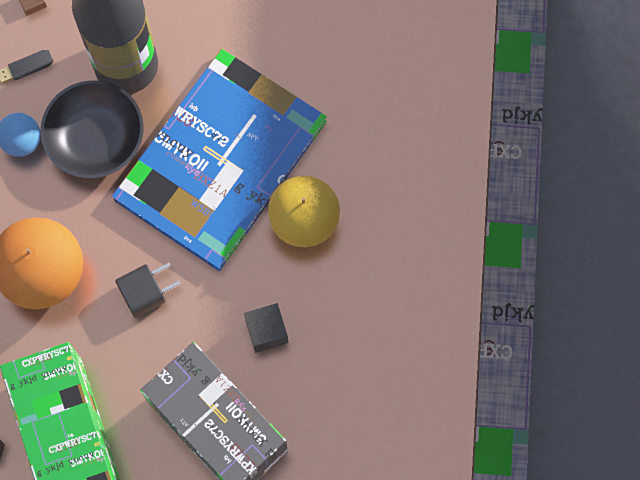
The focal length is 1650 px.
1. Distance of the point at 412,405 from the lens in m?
about 1.45 m
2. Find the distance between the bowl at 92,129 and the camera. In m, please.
about 1.51 m
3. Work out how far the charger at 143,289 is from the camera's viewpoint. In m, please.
about 1.45 m
